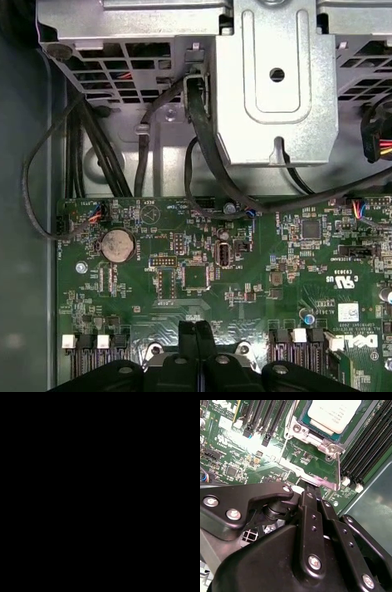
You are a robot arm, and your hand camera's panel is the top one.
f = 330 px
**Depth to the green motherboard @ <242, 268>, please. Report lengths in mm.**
Looks like 208 mm.

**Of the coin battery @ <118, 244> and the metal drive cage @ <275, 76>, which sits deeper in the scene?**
The coin battery is more distant.

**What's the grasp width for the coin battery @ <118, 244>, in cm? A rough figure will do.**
I'd put it at 2 cm.

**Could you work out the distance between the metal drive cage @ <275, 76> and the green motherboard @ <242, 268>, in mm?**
It's about 121 mm.

